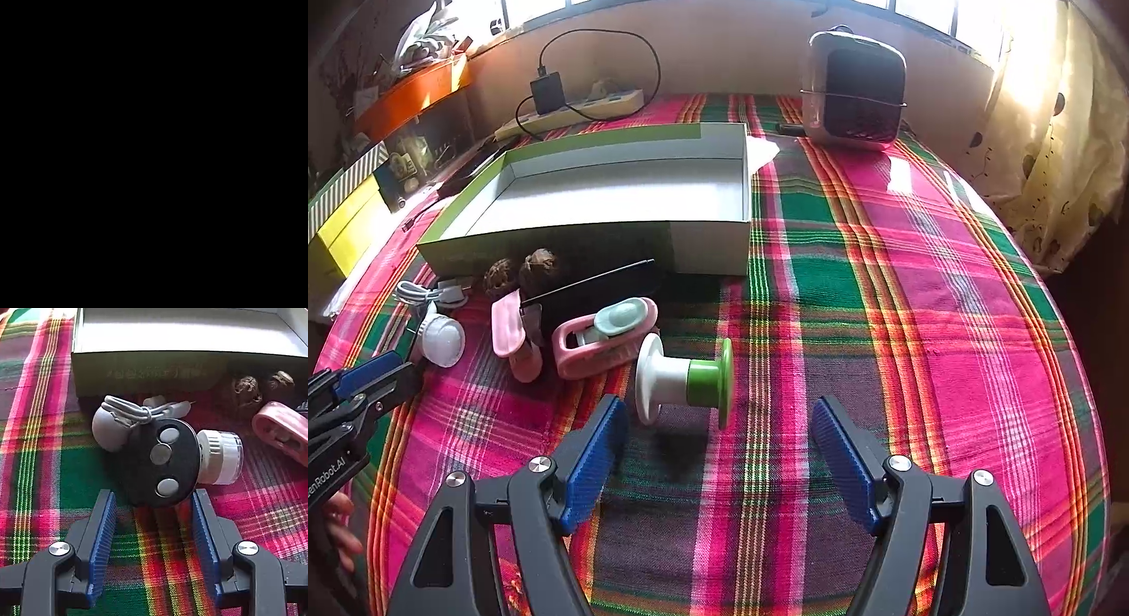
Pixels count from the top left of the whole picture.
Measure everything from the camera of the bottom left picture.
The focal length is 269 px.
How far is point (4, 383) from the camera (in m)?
0.179
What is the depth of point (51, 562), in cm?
6.9
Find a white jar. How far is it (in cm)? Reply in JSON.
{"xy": [220, 455], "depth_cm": 12.2}
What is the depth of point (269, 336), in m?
0.255
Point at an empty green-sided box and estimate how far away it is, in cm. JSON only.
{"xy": [196, 370], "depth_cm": 17.3}
